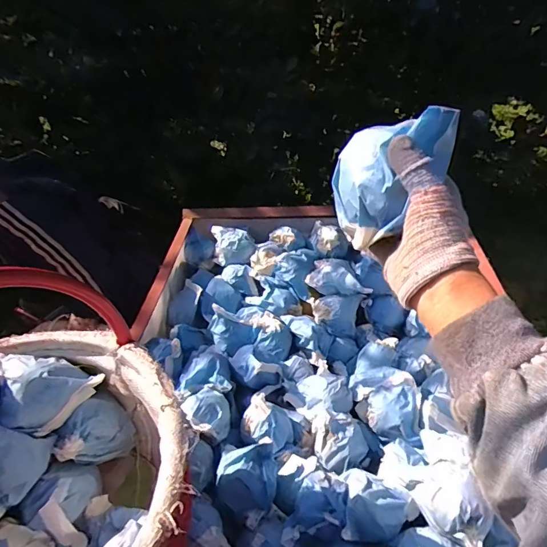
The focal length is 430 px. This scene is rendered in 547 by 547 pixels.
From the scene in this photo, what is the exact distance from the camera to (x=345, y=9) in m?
2.412

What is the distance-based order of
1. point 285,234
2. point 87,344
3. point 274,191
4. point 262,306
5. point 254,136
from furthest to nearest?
point 274,191
point 254,136
point 285,234
point 262,306
point 87,344

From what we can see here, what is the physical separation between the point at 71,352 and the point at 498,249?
2.236 meters

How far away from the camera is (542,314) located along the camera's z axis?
6.513 ft

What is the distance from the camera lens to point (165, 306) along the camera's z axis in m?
1.122

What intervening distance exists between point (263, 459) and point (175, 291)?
638 mm

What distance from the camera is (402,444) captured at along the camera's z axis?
28.51 inches

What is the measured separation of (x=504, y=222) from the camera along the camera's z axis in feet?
7.589

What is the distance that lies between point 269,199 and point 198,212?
650mm

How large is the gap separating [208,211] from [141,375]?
3.057 feet

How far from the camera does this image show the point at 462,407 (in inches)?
10.72

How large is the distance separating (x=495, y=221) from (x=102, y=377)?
2318mm

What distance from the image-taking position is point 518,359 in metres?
0.261

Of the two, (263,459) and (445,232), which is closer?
(445,232)

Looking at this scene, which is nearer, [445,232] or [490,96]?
[445,232]

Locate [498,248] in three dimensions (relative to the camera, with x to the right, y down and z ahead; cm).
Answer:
(118.7, -13.1, 225.6)

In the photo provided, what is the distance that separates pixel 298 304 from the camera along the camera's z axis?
3.516 ft

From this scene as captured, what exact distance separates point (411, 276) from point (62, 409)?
45.6 cm

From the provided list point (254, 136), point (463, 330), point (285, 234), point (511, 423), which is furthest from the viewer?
point (254, 136)

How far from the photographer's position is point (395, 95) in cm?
198.4

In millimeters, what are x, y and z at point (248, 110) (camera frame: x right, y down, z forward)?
(-103, -658, 1727)

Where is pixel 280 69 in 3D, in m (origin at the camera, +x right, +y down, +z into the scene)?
(0.027, -0.849, 1.779)

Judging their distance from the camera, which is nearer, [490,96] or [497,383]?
[497,383]
